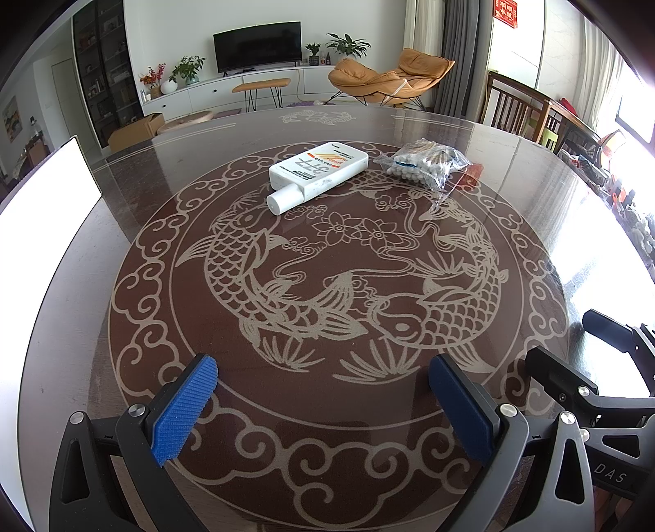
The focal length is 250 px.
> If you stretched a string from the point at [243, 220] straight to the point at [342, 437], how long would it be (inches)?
6.1
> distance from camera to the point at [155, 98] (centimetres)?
178.0
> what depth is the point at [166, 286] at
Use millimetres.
140
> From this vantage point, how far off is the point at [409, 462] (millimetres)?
84
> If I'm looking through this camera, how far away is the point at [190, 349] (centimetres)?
11.6
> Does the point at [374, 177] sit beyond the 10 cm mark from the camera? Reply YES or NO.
YES.
